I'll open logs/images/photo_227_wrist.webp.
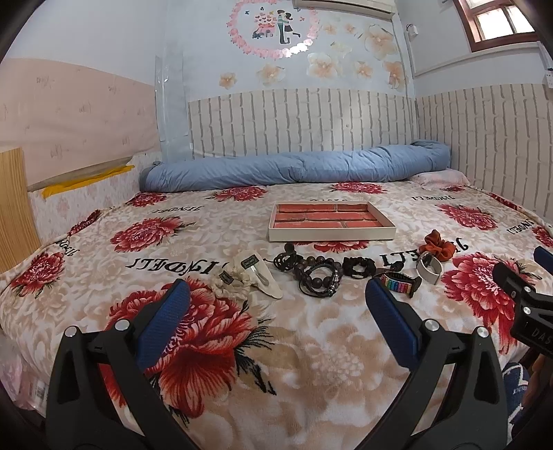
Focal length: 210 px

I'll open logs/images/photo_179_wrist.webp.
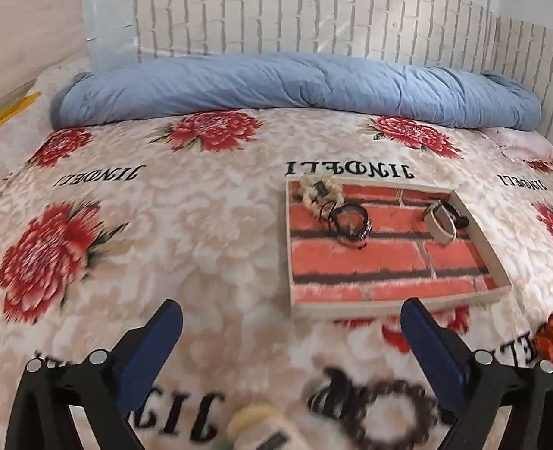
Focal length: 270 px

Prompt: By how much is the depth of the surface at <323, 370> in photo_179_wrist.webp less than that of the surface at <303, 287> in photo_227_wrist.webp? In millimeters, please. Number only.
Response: 111

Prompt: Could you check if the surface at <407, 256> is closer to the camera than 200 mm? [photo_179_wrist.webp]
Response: nope

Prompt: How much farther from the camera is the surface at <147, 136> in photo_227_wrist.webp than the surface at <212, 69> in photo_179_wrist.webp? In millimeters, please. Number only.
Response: 475

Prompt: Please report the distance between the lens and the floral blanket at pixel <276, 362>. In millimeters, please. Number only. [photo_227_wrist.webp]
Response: 207

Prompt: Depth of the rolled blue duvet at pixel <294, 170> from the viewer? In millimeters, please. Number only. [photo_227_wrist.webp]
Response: 1126

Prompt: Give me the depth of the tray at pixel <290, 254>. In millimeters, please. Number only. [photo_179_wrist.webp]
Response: 331

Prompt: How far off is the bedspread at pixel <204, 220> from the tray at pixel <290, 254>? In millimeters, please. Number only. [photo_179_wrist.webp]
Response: 151

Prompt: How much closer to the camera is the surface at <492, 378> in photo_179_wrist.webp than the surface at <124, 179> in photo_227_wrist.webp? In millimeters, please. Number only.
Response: 943

